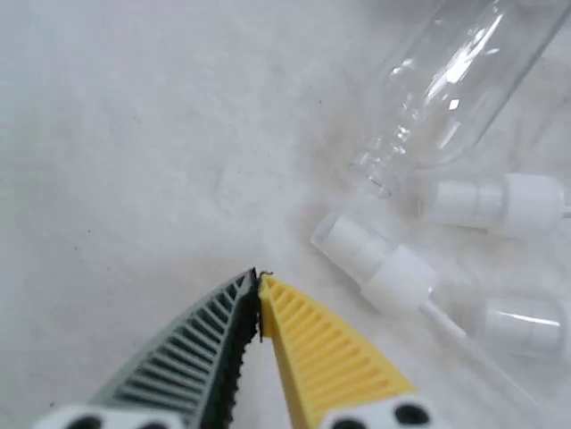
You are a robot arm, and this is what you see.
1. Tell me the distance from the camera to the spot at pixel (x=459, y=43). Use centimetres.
roughly 16.5 cm
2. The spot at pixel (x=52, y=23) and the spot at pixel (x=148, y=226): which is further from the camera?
the spot at pixel (x=52, y=23)
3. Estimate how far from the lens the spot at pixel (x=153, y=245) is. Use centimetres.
roughly 16.3 cm
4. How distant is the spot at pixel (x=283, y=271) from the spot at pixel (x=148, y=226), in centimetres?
roughly 5.9 cm
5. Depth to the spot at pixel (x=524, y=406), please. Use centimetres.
roughly 13.5 cm
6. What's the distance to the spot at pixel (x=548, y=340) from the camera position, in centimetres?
roughly 13.5 cm
